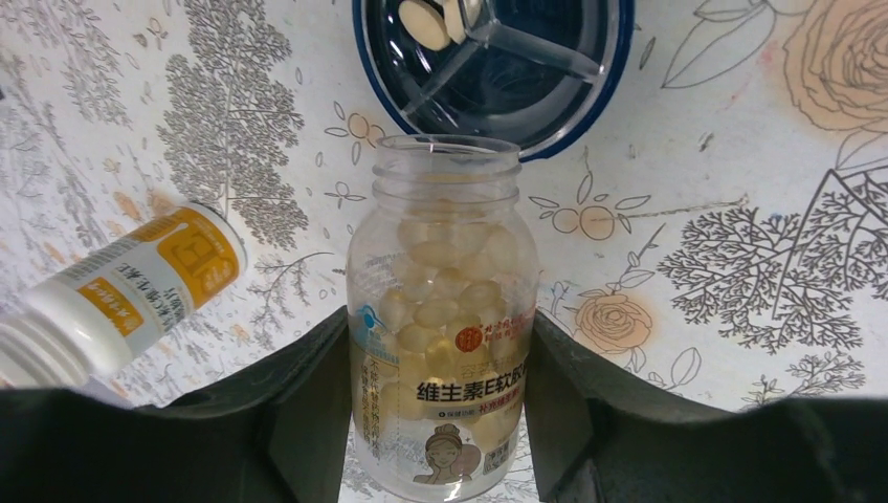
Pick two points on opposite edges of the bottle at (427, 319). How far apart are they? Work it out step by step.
True size ≈ 4.6 cm
Edge pixels: (350, 319), (532, 319)
Size in the image = 532 - 350 = 182 px
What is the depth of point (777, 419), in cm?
3.8
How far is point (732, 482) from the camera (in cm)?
4.3
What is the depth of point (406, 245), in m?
0.099
